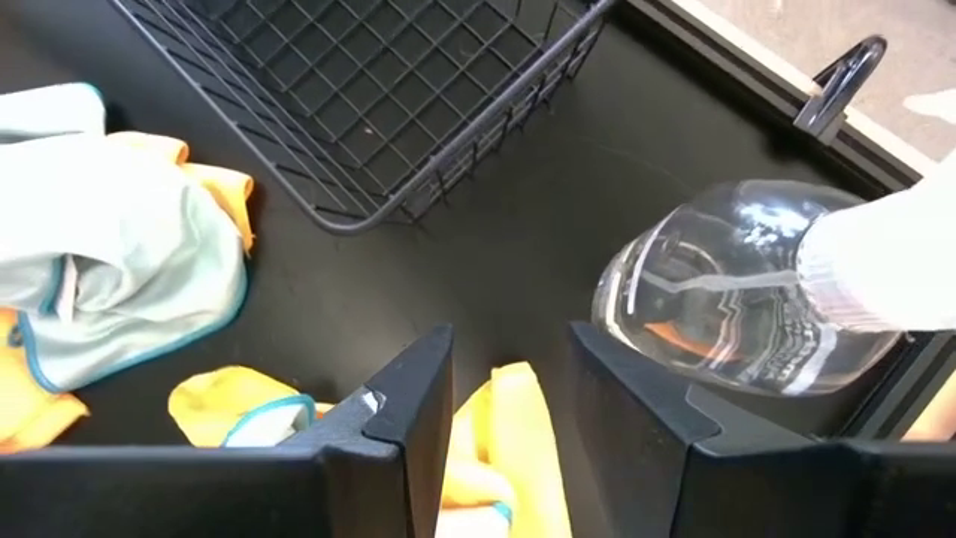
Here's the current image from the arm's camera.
<question>Looking at the image, is the basket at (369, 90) situated on the gripper's left or right?</question>
<answer>left</answer>
<question>The basket — how far ahead of the fingertips along the approach axis? Use cm. Just the number.</question>
<answer>28.6</answer>
<question>In the tool frame, what's the up-or-down component of the offset to the basket from the tool axis? Use cm.</question>
<answer>5.1 up</answer>
